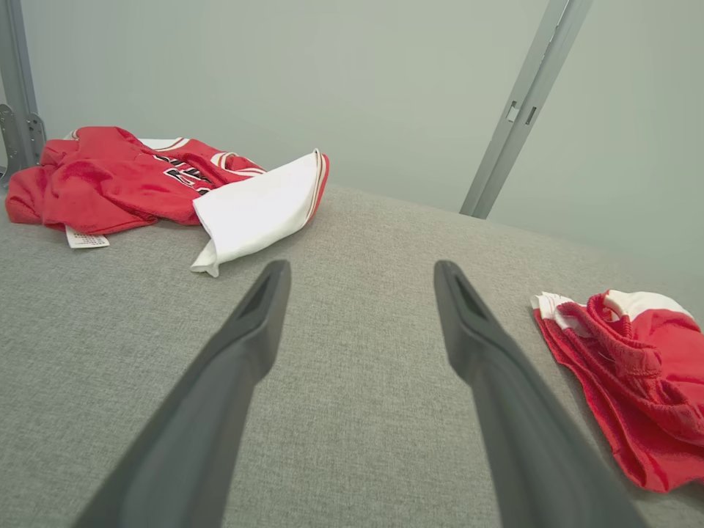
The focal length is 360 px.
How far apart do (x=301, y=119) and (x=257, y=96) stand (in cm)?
8.7

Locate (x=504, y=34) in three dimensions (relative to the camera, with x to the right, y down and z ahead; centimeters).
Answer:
(26.0, -38.9, 58.3)

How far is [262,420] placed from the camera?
186 millimetres

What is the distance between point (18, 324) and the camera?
196mm

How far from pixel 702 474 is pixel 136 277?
37.8 cm

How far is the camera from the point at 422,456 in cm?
19.7

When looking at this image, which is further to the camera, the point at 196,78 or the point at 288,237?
the point at 196,78

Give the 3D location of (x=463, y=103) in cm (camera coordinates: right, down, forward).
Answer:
(20.4, -29.4, 63.8)

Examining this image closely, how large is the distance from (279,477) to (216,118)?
645 mm

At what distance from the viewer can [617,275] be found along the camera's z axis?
1.397 feet

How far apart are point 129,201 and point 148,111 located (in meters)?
0.475

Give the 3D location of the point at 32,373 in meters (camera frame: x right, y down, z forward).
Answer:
(-0.164, 0.057, 0.178)

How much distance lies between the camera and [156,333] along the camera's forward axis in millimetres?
213

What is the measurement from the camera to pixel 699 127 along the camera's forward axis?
656mm

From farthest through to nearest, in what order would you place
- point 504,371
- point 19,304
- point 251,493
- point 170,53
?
point 170,53 > point 19,304 > point 251,493 > point 504,371

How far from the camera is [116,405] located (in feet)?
0.584

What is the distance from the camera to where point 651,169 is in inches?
27.68

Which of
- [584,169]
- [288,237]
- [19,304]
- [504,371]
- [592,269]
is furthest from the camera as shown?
[584,169]

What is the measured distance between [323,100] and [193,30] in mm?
241

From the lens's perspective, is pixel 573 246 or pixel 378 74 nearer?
pixel 573 246

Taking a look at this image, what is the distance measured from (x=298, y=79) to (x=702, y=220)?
3.004ft

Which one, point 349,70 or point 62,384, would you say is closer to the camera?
point 62,384

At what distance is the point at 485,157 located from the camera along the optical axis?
689 mm
